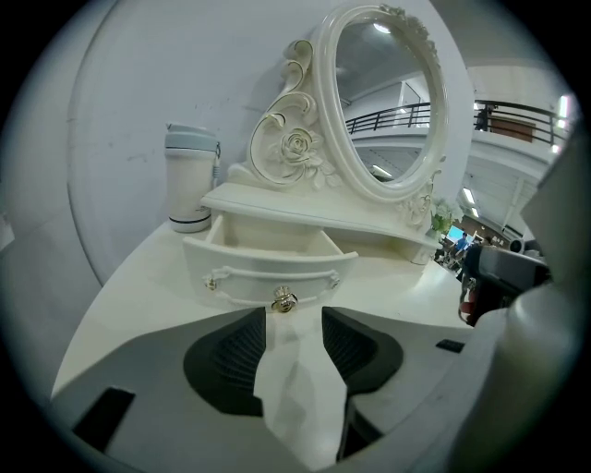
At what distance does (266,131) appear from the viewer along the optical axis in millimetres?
218

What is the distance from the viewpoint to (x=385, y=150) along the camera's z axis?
3012mm

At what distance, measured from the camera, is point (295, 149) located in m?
0.230

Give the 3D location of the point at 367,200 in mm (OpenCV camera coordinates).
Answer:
(195, -98, 355)

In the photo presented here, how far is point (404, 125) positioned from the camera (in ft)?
6.688

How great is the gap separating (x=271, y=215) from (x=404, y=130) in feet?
12.295

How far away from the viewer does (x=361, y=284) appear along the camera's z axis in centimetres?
24.3

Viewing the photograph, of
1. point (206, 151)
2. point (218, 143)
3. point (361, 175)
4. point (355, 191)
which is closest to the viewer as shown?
point (206, 151)

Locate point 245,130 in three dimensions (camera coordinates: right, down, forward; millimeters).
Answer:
(-101, -209, 227)

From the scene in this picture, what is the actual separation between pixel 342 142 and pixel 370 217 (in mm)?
229

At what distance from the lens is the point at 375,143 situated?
9.064 feet

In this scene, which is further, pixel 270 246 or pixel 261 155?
pixel 261 155

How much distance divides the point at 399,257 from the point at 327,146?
0.402 m

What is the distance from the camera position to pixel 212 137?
0.180m

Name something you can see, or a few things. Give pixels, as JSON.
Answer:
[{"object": "little gold knob", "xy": [283, 298]}]

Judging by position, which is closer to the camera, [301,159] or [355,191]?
[301,159]

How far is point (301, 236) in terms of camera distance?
21.4 centimetres

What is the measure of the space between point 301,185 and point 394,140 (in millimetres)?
3894
